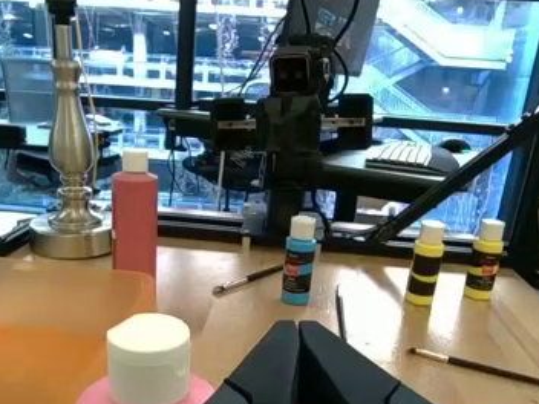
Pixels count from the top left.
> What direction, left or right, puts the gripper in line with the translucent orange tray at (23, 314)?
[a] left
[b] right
a
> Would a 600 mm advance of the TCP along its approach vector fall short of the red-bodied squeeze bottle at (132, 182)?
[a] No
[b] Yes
a
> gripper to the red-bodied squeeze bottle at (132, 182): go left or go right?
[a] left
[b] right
a
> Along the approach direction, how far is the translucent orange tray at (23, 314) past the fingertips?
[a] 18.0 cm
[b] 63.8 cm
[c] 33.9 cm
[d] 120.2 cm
c
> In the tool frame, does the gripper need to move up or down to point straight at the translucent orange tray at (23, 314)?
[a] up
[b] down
b
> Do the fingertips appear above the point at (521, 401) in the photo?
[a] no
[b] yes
b
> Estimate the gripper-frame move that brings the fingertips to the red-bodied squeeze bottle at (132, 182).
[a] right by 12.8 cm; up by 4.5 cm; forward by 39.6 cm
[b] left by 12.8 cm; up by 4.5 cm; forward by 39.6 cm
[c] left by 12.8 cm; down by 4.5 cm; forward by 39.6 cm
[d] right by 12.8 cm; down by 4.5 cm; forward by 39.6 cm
c
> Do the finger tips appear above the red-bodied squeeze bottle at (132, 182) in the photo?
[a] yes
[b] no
b
